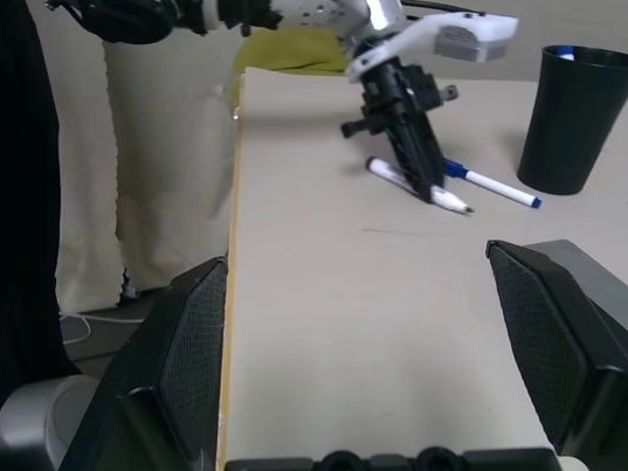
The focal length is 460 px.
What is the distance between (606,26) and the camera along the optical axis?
1.271 meters

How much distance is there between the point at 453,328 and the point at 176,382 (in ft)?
0.710

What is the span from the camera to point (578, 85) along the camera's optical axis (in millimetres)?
367

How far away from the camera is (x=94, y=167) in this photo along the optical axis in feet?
3.763

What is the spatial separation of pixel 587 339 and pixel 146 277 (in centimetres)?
141.0

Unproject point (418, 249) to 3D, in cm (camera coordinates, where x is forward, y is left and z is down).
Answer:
(34.2, -7.8, 1.1)

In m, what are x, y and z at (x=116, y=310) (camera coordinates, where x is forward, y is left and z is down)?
(1.338, 0.573, 0.218)

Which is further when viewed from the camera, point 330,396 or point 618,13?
point 618,13

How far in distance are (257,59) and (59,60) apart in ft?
1.377

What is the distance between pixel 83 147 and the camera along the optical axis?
3.654ft

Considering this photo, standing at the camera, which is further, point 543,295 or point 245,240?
point 245,240

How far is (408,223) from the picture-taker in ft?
1.216

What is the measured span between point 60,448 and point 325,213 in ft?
0.890

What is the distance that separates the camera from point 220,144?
48.35 inches

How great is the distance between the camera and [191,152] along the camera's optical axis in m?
1.222

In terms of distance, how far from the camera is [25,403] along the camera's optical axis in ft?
1.169

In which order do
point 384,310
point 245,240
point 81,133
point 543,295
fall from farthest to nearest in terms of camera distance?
point 81,133 → point 245,240 → point 384,310 → point 543,295

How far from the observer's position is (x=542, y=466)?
60mm

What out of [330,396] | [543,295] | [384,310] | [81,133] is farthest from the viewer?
[81,133]

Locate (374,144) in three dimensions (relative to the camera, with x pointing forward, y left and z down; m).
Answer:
(0.505, -0.067, -0.100)

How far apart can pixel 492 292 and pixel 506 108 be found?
420 millimetres

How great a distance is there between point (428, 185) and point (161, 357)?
338 mm

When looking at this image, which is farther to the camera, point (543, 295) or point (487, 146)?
point (487, 146)
